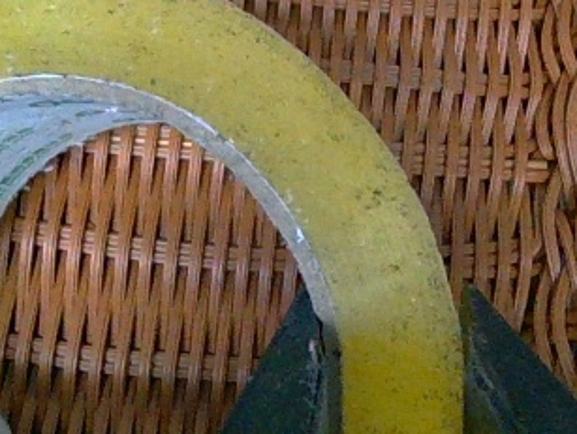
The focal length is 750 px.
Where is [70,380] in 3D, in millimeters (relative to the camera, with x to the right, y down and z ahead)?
(-46, 34, 162)

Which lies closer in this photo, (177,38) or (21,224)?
(177,38)

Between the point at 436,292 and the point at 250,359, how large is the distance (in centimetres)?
8.0

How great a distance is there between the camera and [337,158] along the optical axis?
93 millimetres

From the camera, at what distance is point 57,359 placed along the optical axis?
0.537ft

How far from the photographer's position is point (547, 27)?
16.9 centimetres

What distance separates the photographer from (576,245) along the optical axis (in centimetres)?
15.9

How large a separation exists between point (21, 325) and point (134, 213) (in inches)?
1.31

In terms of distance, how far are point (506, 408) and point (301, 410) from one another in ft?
0.070

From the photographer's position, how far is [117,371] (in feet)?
0.536

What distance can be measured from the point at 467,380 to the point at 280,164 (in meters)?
0.035

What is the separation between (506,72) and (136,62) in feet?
0.355

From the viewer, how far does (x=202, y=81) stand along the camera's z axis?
93mm

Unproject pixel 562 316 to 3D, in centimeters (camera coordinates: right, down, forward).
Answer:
(5.9, 2.1, 16.1)

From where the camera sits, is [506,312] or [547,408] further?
[506,312]

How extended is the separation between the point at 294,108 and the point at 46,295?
9.3 centimetres

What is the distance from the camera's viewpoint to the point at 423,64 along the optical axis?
170 millimetres

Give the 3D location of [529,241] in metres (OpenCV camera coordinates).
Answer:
(0.054, 0.005, 0.167)

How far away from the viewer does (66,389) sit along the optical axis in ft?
0.532

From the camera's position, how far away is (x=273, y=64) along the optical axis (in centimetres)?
9.3

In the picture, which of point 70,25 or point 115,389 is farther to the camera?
point 115,389
